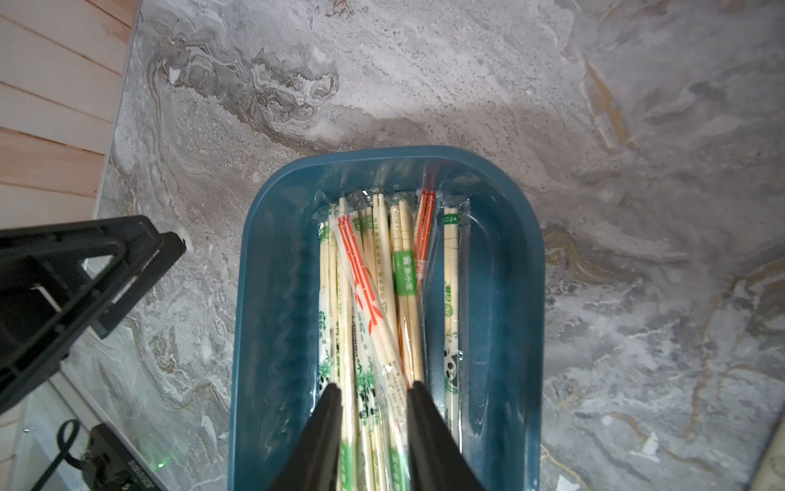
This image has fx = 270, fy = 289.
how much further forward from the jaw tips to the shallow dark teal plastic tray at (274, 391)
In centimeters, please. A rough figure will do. about 7 centimetres
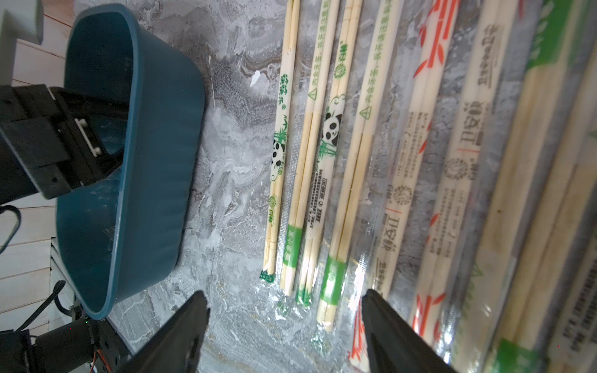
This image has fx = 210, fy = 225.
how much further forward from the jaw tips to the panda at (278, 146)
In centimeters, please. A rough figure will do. about 8 centimetres
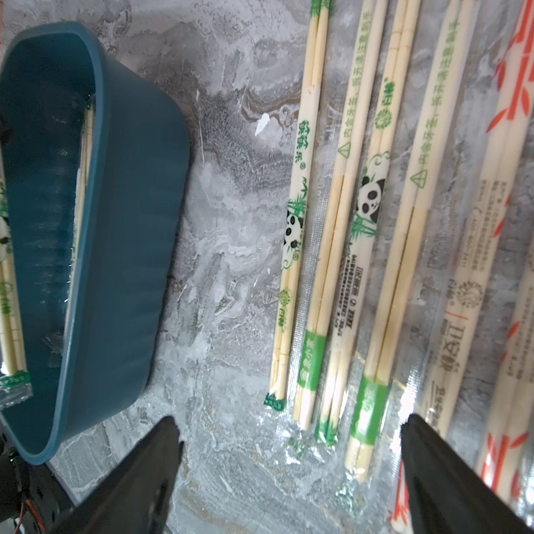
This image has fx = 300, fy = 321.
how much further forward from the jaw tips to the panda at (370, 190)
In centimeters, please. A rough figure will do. about 7 centimetres
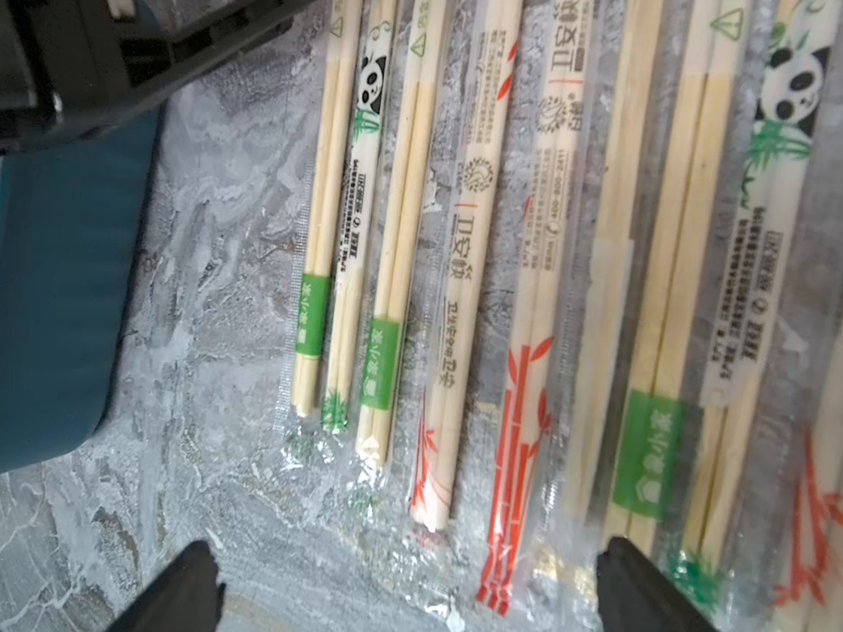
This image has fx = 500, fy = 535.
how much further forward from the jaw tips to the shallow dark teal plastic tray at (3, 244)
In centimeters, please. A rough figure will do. about 11 centimetres
